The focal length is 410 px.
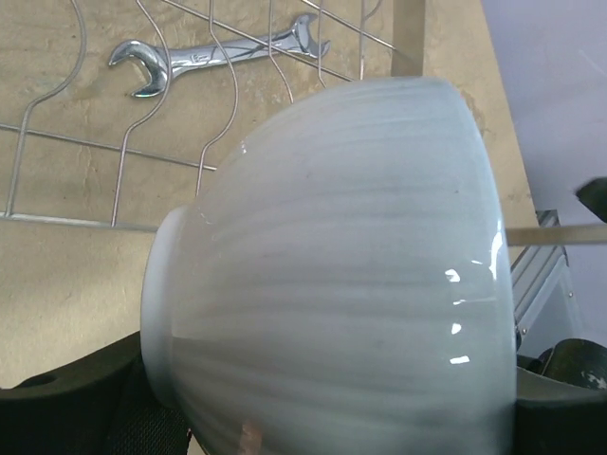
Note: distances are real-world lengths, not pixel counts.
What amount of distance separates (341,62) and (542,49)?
314 mm

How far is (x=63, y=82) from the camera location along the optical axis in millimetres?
221

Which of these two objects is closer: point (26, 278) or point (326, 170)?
point (326, 170)

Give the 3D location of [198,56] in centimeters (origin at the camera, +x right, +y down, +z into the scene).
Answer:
(-6.7, -11.0, 26.6)

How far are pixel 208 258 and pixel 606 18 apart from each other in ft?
1.83

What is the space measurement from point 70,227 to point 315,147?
0.20 metres

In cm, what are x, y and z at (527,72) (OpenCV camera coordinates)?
(29.2, -20.2, 51.4)

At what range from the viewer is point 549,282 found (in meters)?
0.58

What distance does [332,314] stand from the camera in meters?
0.06

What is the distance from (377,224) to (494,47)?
57.7cm

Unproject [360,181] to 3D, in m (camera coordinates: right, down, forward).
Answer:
(0.009, -0.007, 0.065)

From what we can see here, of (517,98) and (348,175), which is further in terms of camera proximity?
(517,98)

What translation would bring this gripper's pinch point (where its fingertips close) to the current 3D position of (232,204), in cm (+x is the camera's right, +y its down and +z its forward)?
(-1.2, -3.1, -7.2)

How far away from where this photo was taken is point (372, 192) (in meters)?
0.06

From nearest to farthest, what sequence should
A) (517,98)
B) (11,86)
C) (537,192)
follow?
(11,86) < (517,98) < (537,192)

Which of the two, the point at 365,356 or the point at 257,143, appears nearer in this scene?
the point at 365,356

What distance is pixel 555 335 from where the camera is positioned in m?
0.59

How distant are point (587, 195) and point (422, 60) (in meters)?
0.26

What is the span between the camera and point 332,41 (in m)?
0.34

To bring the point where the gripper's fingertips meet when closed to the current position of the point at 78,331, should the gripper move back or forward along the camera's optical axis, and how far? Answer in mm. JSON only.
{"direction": "forward", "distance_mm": 75}

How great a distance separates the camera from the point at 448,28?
1.455 ft

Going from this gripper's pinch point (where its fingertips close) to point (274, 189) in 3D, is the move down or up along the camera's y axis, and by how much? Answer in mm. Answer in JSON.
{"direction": "up", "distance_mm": 33}

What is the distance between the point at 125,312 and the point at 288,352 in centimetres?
20.4

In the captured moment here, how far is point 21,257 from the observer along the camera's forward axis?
0.685 ft

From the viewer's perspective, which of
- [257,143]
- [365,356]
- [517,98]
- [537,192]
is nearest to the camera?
[365,356]

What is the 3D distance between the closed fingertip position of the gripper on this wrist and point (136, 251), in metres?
0.14

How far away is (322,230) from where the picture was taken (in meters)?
0.06
